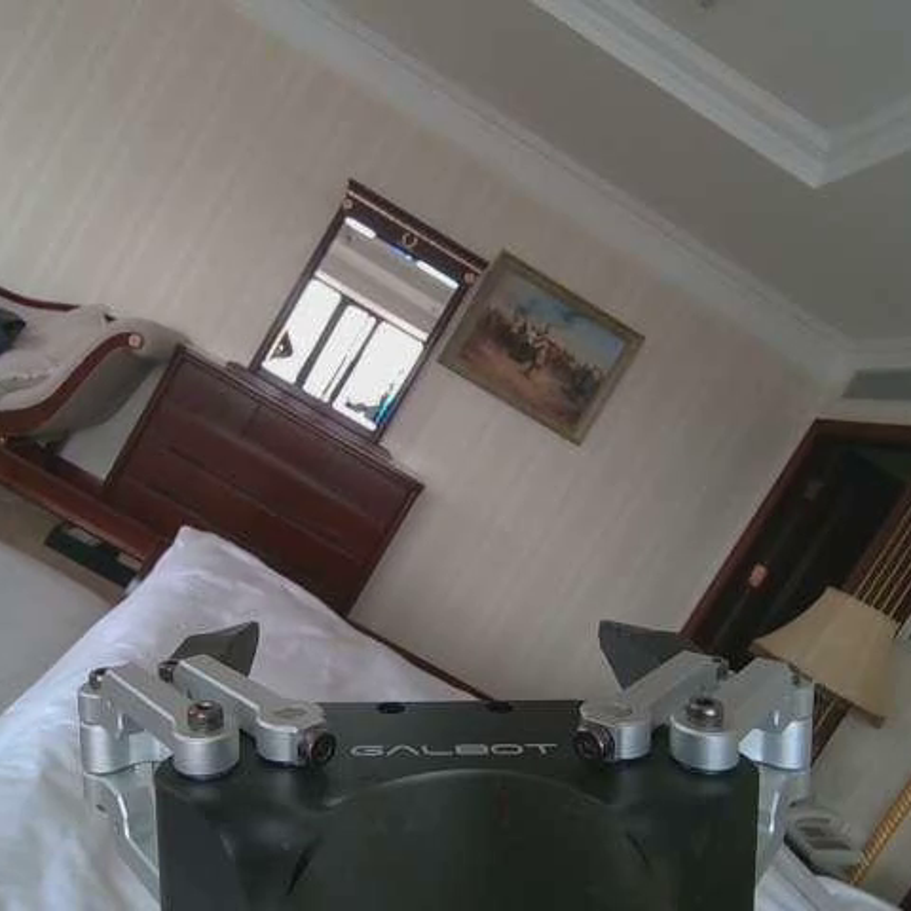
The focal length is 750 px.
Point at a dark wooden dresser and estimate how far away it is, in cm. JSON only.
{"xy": [224, 456], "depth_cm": 307.0}
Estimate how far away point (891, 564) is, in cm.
270.7
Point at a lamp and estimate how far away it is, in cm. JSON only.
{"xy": [839, 644], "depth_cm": 234.2}
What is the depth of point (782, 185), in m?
2.697
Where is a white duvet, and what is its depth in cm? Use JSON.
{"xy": [0, 834], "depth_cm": 61.4}
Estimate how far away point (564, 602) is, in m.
3.717
